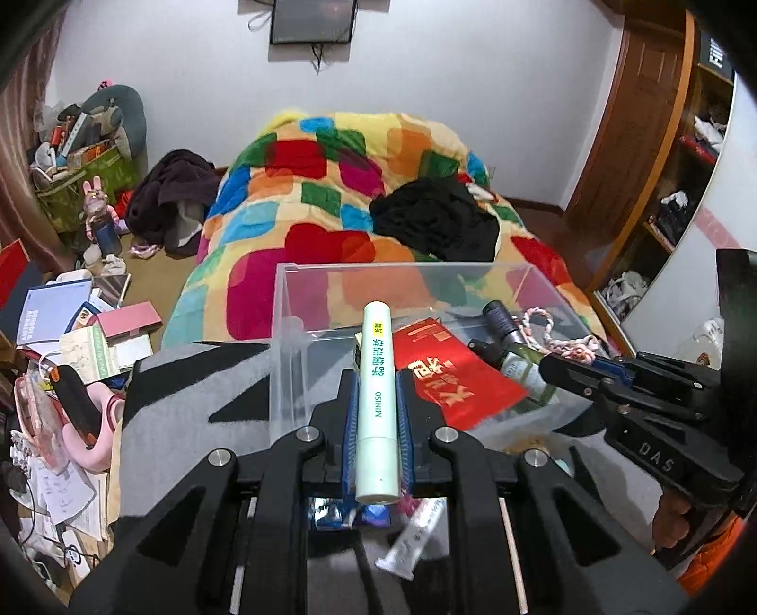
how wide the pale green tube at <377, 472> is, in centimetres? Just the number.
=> 1.4
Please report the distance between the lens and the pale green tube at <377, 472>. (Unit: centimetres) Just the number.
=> 8.1
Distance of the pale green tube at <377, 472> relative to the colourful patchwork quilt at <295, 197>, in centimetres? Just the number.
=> 61.1
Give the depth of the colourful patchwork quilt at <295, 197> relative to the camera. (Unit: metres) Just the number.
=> 0.588
